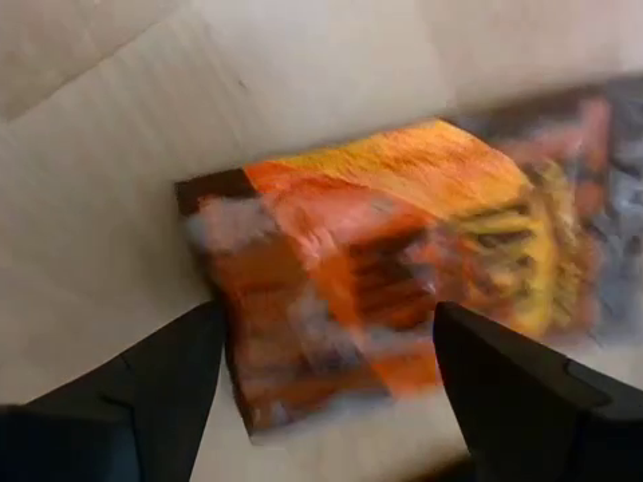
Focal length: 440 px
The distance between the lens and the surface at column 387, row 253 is 4 inches.
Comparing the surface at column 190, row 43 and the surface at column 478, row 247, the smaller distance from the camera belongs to the surface at column 190, row 43.
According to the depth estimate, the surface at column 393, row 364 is 5 inches from the camera.
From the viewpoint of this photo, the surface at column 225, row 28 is 4 inches away.
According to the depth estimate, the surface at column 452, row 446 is 6 inches from the camera.
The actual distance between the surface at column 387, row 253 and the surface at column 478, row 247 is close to 1 inch.
